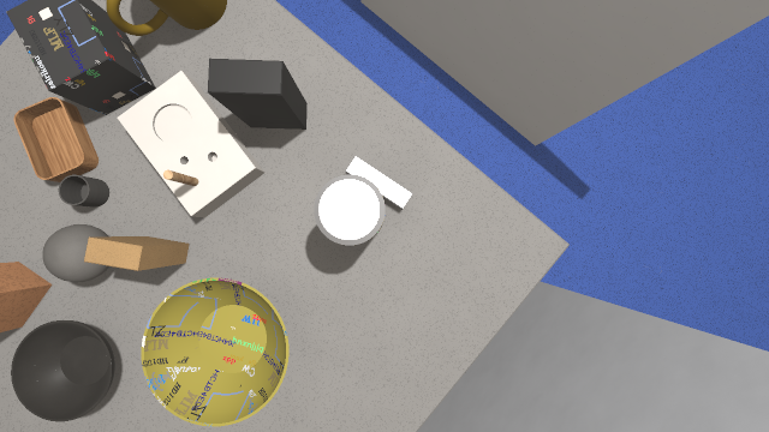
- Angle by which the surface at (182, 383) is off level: 55 degrees
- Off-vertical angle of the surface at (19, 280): 0 degrees
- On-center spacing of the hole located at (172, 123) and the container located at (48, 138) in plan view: 13 cm
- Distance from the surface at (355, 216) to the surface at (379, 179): 12 cm
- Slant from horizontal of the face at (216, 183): 0 degrees
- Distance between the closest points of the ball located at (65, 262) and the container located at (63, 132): 5 cm
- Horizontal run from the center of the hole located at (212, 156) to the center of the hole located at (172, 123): 5 cm
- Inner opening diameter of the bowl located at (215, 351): 13 cm
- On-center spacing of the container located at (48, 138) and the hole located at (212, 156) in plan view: 17 cm
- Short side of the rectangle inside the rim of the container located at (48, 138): 5 cm
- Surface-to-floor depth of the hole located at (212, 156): 1 cm
